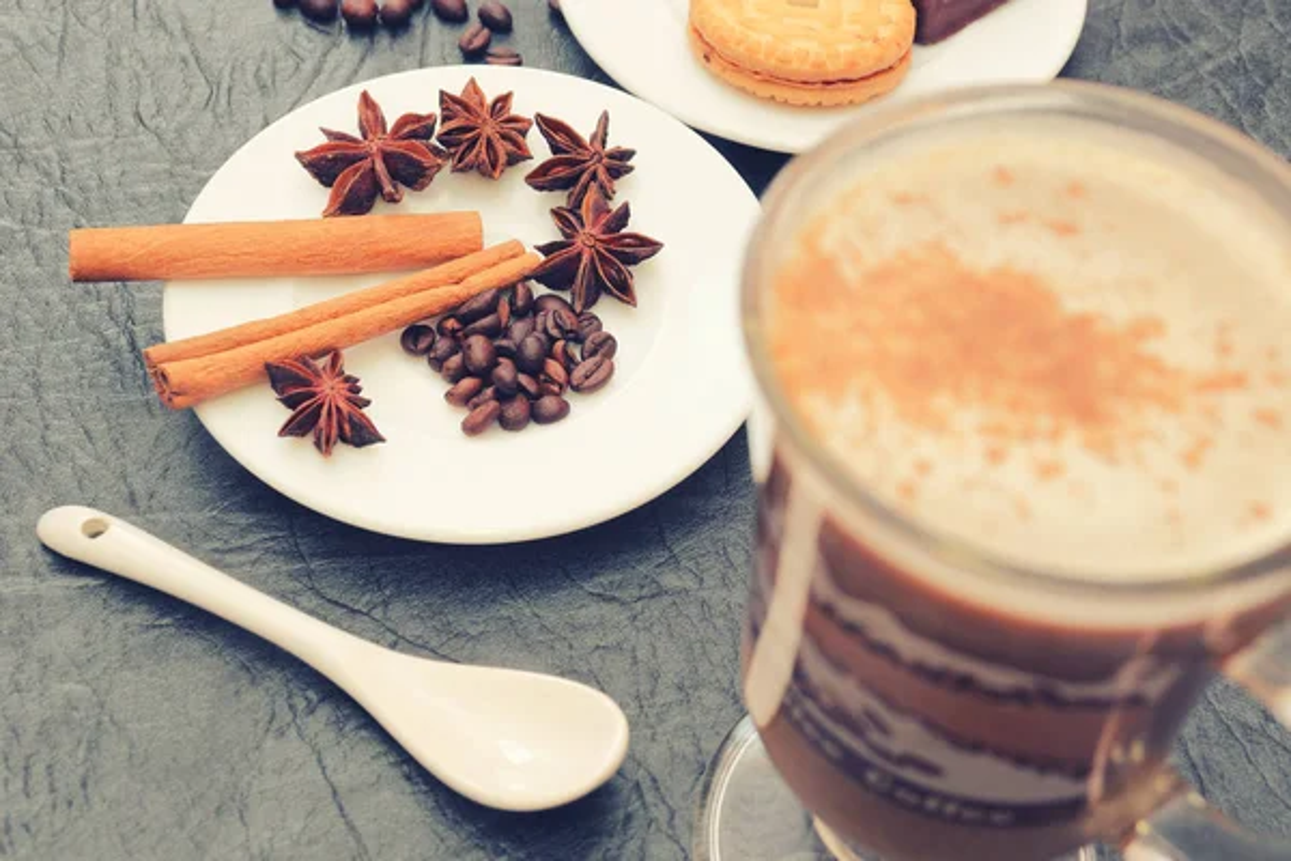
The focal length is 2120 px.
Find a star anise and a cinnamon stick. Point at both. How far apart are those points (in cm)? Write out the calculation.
Star anise: pixel (375, 160), depth ≈ 53.0 cm
Cinnamon stick: pixel (270, 246), depth ≈ 51.1 cm
Difference across the image ≈ 3.3 cm
Depth difference = 53.0 − 51.1 = 1.9 cm
Total distance = √(difference across the image² + depth difference²) = √(3.3² + 1.9²) = 3.8 cm
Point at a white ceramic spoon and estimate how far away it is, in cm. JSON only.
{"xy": [394, 687], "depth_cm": 44.9}
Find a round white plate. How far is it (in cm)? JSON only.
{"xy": [405, 394], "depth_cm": 50.0}
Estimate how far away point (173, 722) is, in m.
0.453
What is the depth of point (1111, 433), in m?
0.349
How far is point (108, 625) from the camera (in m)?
0.465
